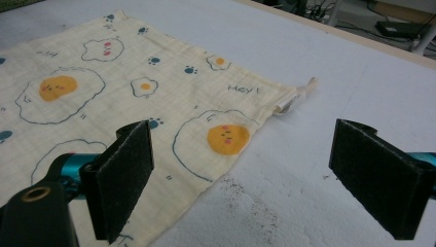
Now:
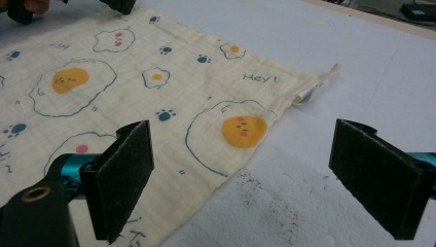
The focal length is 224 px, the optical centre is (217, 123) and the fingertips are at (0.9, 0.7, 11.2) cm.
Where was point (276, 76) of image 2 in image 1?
[258, 87]
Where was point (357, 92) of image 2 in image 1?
[331, 103]
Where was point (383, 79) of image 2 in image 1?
[354, 92]
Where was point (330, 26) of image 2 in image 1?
[308, 42]
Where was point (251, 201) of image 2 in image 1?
[234, 204]
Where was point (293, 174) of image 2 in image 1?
[273, 179]
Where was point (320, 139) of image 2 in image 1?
[298, 146]
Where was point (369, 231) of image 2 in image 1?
[340, 229]
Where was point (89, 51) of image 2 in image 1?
[78, 60]
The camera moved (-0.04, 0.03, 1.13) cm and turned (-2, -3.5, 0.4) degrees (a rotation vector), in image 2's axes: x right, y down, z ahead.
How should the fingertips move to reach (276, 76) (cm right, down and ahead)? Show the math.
Same point in image 1: (258, 87)
Lens distortion: small
Corrected for the turn = (258, 87) rotated by (2, 3.5, -0.4) degrees = (272, 78)
Shift in x = 272 - 276 = -4 px, too small to triangulate
Estimated depth ≈ 22.5 cm
Right of the camera = (x - centre x) * depth / focal length = (276 - 217) * 22.5 / 224 = 5.9 cm
Down from the camera = (y - centre y) * depth / focal length = (76 - 123) * 22.5 / 224 = -4.7 cm
From the fingertips = (right, down, depth) - fingertips = (5.9, -4.7, 22.5) - (0.9, 0.7, 11.2) = (5.0, -5.4, 11.3) cm
Is that point where the fingertips would close? no
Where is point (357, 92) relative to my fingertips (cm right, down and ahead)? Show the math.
Same point in image 1: (331, 103)
Lens distortion: small
Corrected for the turn = (331, 103) rotated by (2, 3.5, -0.4) degrees = (349, 93)
Shift in x = 349 - 357 = -8 px, too small to triangulate
Estimated depth ≈ 21.0 cm
Right of the camera = (x - centre x) * depth / focal length = (357 - 217) * 21.0 / 224 = 13.1 cm
Down from the camera = (y - centre y) * depth / focal length = (92 - 123) * 21.0 / 224 = -2.9 cm
From the fingertips = (right, down, depth) - fingertips = (13.1, -2.9, 21.0) - (0.9, 0.7, 11.2) = (12.2, -3.6, 9.8) cm
Is that point where the fingertips would close? no
